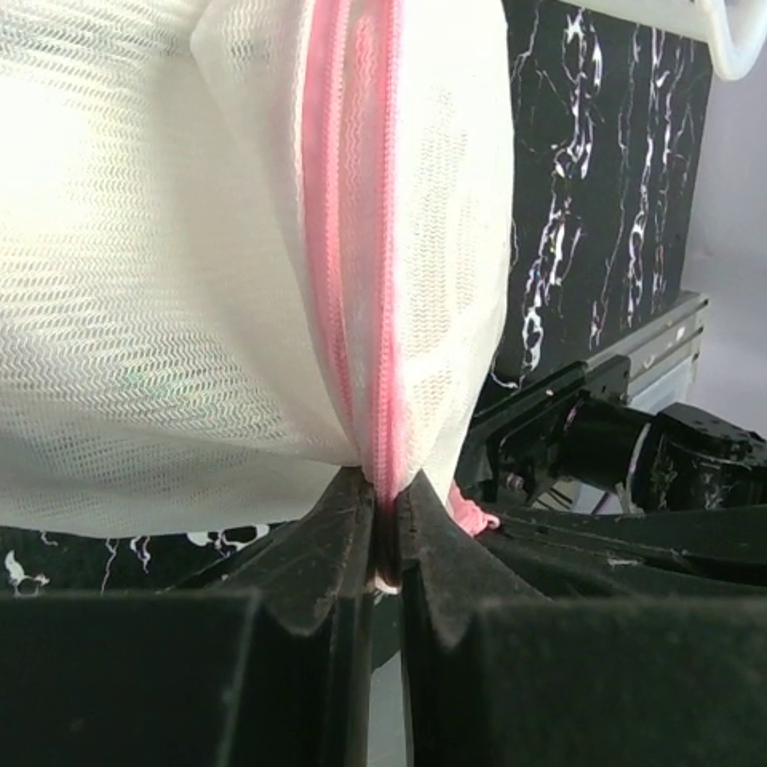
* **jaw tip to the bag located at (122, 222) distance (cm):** 7.3
